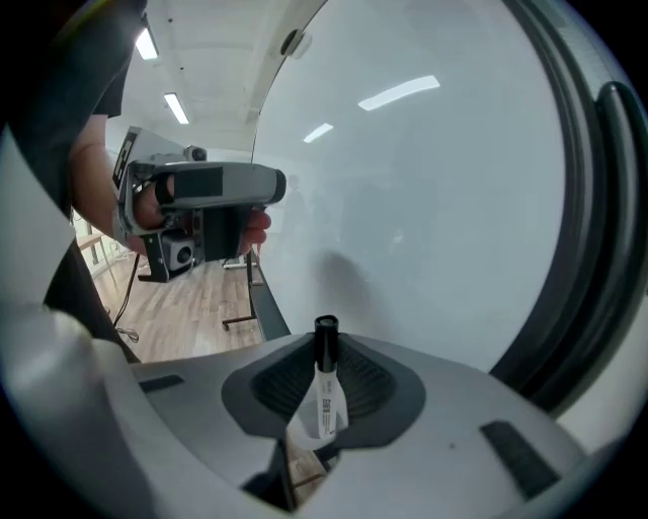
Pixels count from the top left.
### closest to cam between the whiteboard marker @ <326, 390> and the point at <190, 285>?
the whiteboard marker @ <326, 390>

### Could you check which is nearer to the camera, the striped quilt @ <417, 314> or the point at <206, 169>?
This image doesn't seem to have a striped quilt in it.

